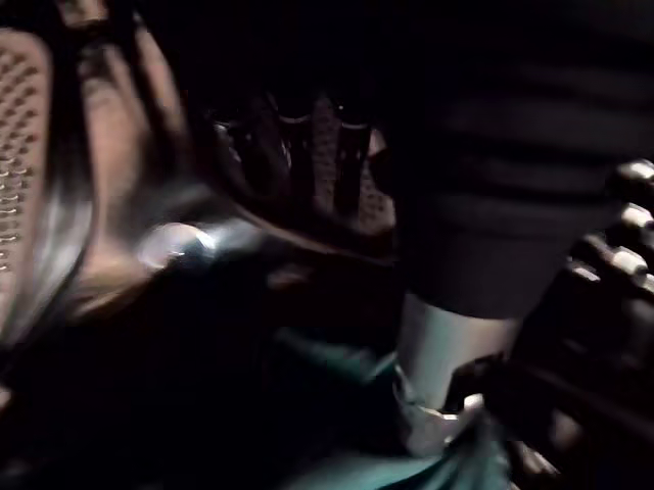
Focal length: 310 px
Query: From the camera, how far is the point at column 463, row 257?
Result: Estimated at 2.6 inches.
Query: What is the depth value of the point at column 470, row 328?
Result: Looks like 2.8 inches.
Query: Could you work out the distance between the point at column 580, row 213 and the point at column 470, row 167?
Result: 1.0 inches
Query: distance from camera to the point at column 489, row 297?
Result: Around 2.7 inches.
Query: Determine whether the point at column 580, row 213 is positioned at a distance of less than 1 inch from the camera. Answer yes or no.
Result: No
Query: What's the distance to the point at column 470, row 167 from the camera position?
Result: 2.4 inches, roughly.
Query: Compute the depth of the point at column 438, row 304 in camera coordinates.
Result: I'd estimate 2.9 inches.
